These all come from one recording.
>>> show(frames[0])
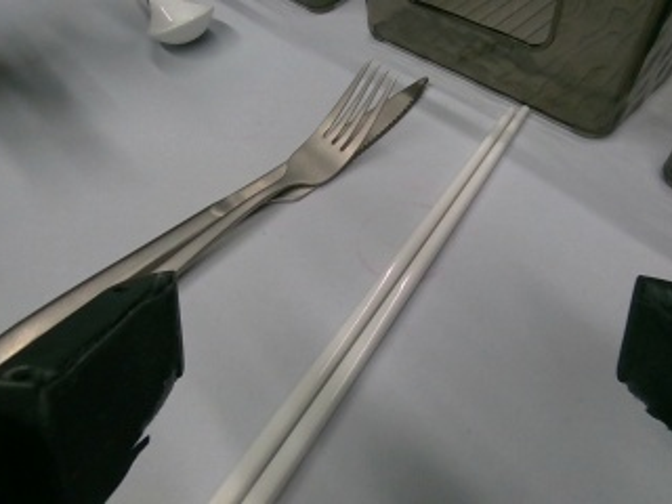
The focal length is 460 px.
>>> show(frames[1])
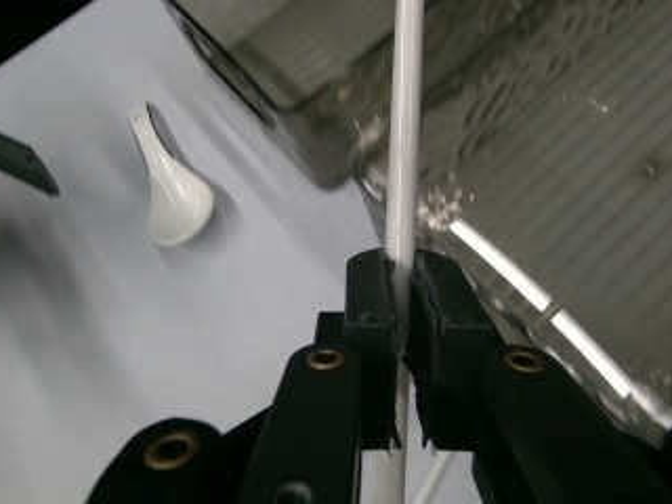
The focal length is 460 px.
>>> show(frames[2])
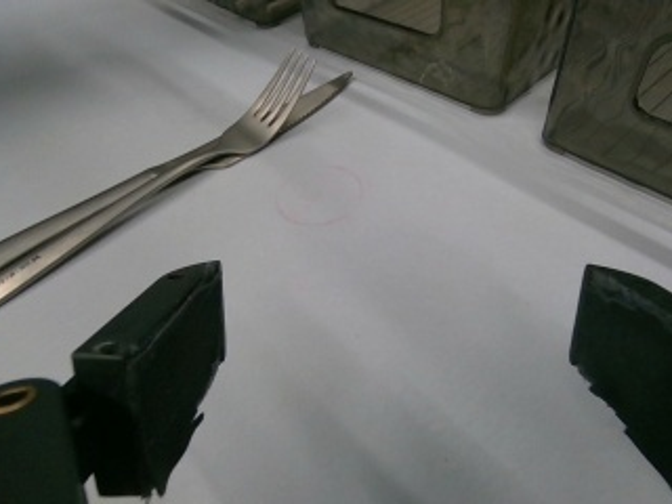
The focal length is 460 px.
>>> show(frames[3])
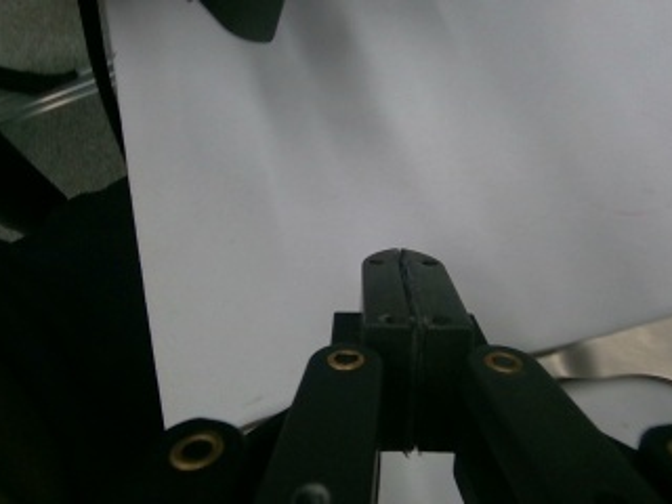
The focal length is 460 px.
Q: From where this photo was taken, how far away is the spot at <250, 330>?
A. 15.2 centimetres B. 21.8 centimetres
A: A. 15.2 centimetres
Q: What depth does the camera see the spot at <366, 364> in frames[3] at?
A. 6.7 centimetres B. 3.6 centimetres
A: A. 6.7 centimetres
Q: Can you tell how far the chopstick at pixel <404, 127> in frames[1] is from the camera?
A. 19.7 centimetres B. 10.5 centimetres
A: B. 10.5 centimetres
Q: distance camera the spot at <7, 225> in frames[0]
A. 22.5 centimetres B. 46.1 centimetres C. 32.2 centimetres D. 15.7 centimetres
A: A. 22.5 centimetres
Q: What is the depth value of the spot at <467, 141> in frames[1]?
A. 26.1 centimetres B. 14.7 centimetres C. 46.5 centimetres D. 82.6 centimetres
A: A. 26.1 centimetres
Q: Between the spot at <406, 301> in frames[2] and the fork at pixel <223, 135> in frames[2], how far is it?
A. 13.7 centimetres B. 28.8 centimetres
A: A. 13.7 centimetres
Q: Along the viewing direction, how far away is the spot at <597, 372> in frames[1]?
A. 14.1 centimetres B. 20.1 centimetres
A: B. 20.1 centimetres
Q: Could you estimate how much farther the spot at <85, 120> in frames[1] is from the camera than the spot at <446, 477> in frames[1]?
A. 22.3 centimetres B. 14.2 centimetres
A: B. 14.2 centimetres
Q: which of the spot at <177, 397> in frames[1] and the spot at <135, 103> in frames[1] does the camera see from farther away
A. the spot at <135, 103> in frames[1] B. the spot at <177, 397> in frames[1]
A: A. the spot at <135, 103> in frames[1]
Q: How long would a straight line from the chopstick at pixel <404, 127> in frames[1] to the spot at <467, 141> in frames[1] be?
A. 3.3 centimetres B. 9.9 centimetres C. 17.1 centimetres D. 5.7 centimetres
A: C. 17.1 centimetres
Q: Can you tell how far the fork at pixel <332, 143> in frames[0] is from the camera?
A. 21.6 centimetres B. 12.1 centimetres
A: A. 21.6 centimetres
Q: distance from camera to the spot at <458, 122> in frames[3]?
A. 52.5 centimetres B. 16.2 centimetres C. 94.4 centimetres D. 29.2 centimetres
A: B. 16.2 centimetres
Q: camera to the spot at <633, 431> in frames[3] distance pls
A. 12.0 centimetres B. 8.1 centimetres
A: A. 12.0 centimetres
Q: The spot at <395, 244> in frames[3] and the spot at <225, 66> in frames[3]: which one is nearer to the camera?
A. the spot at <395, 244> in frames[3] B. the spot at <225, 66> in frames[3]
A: A. the spot at <395, 244> in frames[3]
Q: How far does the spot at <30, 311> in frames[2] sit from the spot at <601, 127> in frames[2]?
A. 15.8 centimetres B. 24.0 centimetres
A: B. 24.0 centimetres
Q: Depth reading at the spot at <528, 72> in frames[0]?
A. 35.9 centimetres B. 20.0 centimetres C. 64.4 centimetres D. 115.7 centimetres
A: B. 20.0 centimetres
